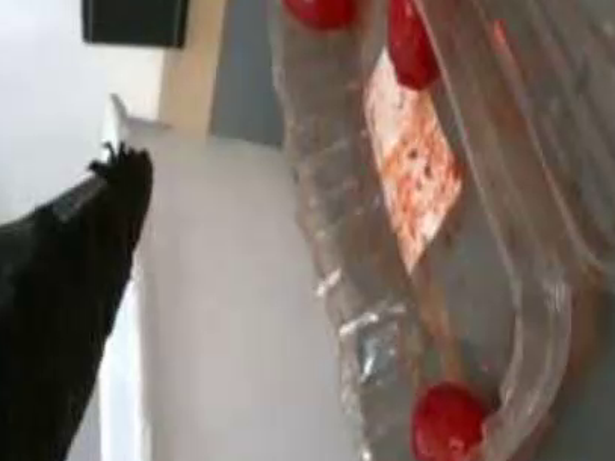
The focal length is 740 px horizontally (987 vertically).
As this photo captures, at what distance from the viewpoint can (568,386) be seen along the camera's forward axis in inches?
7.35

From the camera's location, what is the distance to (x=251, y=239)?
324 millimetres

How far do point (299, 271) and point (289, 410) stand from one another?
0.050 m

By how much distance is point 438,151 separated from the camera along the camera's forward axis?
0.239 metres

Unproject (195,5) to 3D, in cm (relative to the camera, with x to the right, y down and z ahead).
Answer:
(-10.3, -15.9, 69.8)

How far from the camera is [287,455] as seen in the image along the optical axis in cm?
29.4

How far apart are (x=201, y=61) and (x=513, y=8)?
500 mm

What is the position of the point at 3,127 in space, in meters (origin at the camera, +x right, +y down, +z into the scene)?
(-0.362, -0.095, 0.930)

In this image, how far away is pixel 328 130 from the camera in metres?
0.303

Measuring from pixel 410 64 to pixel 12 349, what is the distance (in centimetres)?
17.4

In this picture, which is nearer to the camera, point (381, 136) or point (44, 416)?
point (44, 416)

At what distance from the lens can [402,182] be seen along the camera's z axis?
0.262 metres

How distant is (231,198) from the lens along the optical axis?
0.333 meters

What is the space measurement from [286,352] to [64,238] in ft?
0.675

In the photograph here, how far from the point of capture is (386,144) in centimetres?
27.3

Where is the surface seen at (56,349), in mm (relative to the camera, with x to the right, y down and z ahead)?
(-33, 12, 102)

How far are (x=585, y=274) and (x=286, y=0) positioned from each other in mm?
178

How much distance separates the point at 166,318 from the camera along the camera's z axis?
28.6 centimetres

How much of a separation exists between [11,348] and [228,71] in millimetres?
463
